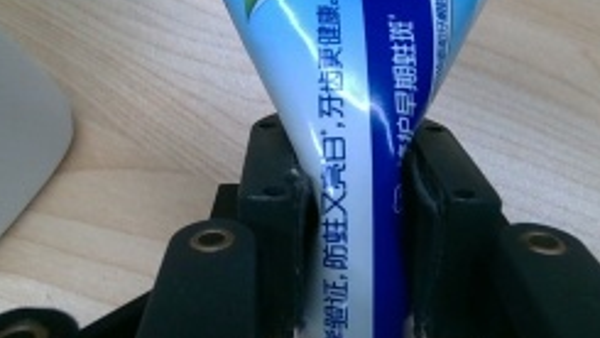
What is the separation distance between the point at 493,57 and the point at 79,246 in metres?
0.146

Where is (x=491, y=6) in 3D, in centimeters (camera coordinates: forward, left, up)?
(18.1, -6.6, 5.7)

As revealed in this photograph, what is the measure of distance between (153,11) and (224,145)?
0.057 m

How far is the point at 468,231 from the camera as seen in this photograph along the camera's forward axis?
7.6 centimetres

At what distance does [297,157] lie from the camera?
89 millimetres

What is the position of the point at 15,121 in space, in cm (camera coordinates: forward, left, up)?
(14.1, 7.5, 1.3)

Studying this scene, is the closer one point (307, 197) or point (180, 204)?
point (307, 197)

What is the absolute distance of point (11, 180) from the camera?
15.2 centimetres

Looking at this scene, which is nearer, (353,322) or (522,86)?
(353,322)

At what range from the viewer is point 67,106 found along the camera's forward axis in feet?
0.546

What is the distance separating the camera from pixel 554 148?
167mm

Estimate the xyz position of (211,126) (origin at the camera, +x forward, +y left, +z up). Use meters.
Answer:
(0.173, 0.029, 0.014)

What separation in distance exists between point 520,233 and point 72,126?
146 millimetres

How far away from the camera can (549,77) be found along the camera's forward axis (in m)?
0.173

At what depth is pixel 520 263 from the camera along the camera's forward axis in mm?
69

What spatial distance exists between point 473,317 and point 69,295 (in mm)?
124

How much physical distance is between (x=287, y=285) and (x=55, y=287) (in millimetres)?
108

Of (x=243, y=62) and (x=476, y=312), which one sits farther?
(x=243, y=62)

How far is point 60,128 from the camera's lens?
16.1cm

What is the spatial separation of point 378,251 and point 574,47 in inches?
5.22

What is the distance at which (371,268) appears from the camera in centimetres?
8.5
